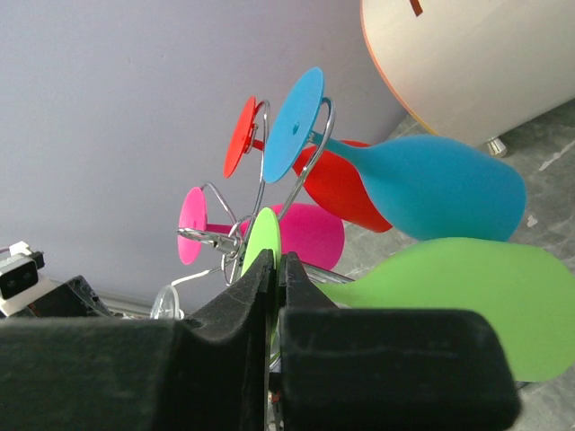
the spot at (x=163, y=87) depth (cm) ... 58.3
the spot at (x=556, y=387) depth (cm) ... 33.7
the spot at (x=501, y=309) depth (cm) ... 16.6
